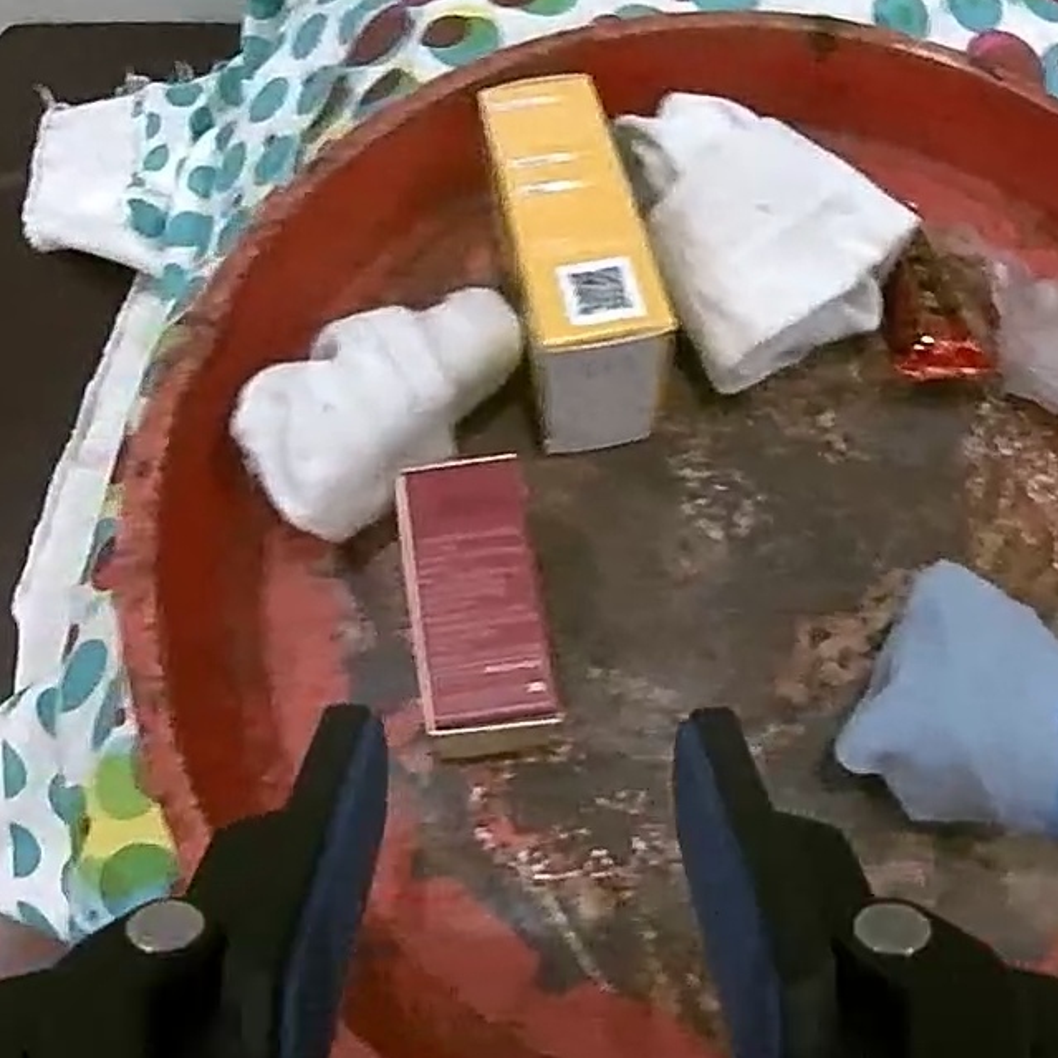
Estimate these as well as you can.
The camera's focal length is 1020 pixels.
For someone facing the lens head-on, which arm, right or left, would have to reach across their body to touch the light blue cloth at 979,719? right
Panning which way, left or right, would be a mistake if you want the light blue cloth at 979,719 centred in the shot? left
